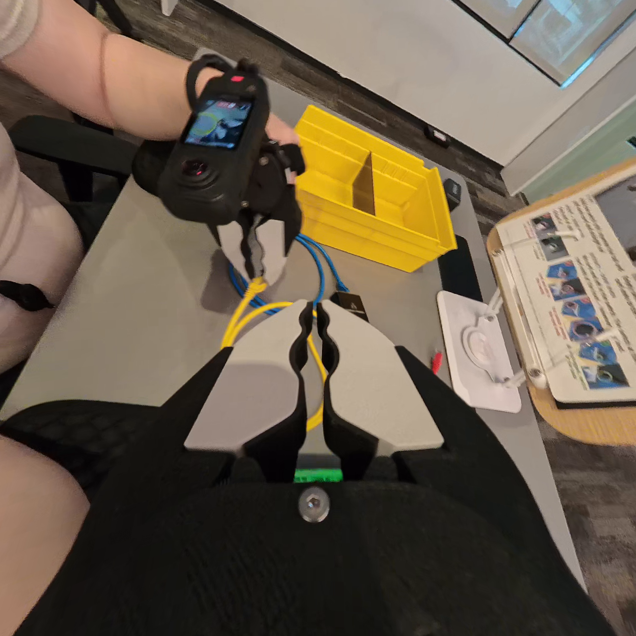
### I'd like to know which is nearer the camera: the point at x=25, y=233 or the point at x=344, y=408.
the point at x=344, y=408

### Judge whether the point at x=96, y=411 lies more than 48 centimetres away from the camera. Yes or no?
no

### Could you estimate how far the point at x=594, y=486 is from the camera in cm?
~153.9 centimetres

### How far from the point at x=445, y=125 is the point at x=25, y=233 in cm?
~340.5 centimetres

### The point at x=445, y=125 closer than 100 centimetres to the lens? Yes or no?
no

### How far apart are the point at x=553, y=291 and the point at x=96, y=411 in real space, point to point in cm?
~55.2 centimetres

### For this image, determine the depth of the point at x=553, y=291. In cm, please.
~36.1 centimetres

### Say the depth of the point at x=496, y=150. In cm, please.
~287.2 centimetres

